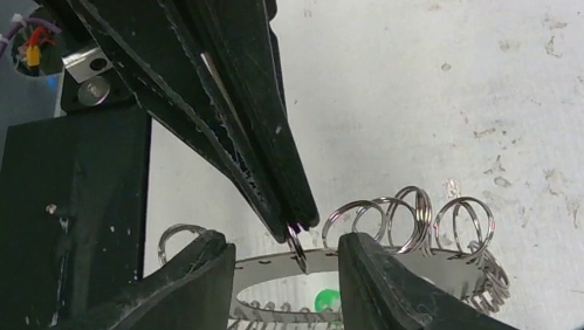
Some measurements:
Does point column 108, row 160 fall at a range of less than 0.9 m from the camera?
yes

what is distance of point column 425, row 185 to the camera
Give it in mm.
around 352 mm

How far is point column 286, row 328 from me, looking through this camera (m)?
around 0.329 m

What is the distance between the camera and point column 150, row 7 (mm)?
around 124 mm

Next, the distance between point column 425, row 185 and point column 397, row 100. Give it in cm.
around 7.2 cm

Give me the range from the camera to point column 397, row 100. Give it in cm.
around 38.4 cm

